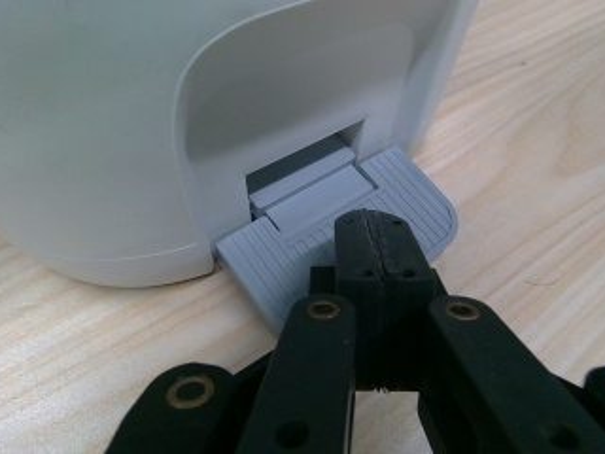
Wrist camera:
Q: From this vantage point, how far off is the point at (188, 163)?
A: Roughly 8.4 cm from the viewpoint.
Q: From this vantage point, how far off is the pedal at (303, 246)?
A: Roughly 11.5 cm from the viewpoint.
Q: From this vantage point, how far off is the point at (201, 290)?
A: Roughly 12.4 cm from the viewpoint.
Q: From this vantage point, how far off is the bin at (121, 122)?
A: Roughly 6.8 cm from the viewpoint.
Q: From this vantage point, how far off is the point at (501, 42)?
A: Roughly 20.9 cm from the viewpoint.
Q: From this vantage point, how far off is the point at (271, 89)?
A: Roughly 8.2 cm from the viewpoint.
